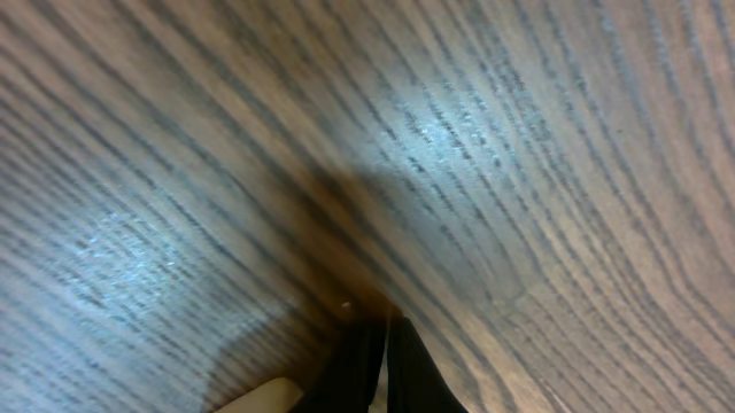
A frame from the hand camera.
Question: For this image, determine the depth of the surface at 99,91. (Unit: inches)
Answer: 2.8

Question: Q: distance between the surface at 461,396 and the surface at 694,31 in inches?
Answer: 4.2

Question: Which of these two is further from the camera: the surface at 461,396, the surface at 694,31?
Answer: surface at 461,396

Question: Can you estimate how far the surface at 322,165 is from the surface at 99,91 in inches?
Answer: 1.7

Question: Which of the surface at 169,279 and the surface at 679,296 is at the front, depth-wise?
Answer: surface at 169,279

